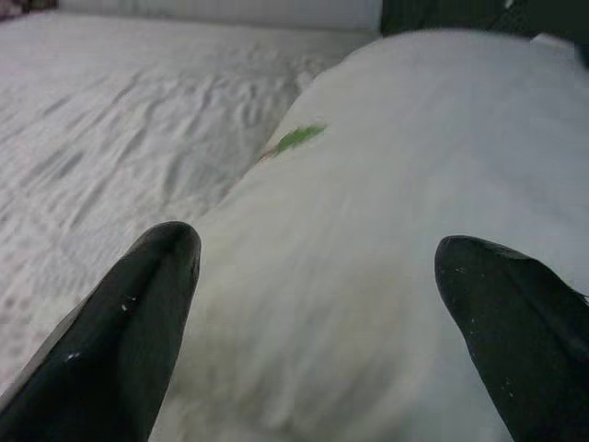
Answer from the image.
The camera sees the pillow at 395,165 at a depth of 18.6 cm.
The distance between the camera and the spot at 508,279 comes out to 7.4 cm.
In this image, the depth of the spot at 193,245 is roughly 9.8 cm.
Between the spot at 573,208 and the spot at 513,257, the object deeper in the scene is the spot at 573,208.
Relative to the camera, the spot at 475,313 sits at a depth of 8.5 cm.
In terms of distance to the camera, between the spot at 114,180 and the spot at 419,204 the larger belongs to the spot at 114,180.
